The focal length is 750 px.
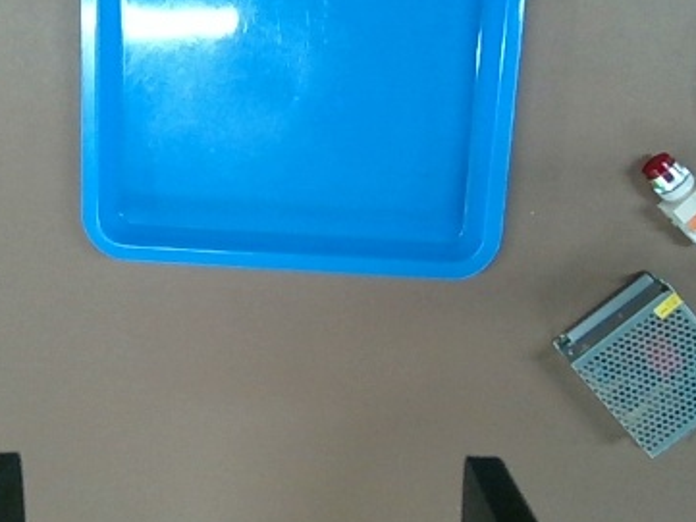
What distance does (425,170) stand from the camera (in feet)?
2.009

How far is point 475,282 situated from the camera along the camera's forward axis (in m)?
0.640

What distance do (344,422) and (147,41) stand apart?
0.364 meters

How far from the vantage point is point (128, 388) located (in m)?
0.651

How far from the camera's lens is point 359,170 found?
0.610 m

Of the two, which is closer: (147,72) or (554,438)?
(147,72)

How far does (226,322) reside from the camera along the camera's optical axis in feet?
2.098

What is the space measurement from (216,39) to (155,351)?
0.270 meters

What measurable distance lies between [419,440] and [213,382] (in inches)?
7.40

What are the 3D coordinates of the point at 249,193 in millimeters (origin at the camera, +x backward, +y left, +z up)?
(-611, 82, 56)

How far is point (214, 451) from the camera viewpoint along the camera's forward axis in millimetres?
669

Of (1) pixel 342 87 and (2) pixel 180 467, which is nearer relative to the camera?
(1) pixel 342 87

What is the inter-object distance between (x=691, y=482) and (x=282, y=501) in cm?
36.1

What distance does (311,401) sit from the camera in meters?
0.660

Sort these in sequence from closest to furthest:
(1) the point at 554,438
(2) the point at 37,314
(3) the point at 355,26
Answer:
(3) the point at 355,26, (2) the point at 37,314, (1) the point at 554,438

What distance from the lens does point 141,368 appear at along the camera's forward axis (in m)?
0.647

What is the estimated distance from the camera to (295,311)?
639 millimetres

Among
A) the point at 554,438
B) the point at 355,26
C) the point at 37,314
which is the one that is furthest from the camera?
the point at 554,438

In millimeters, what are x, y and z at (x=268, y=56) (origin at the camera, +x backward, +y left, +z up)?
(-586, 63, 163)

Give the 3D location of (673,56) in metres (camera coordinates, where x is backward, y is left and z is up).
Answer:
(-0.600, -0.256, 0.162)

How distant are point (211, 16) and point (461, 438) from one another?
16.43 inches

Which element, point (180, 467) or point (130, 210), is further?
point (180, 467)

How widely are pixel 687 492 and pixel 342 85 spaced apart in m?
0.470
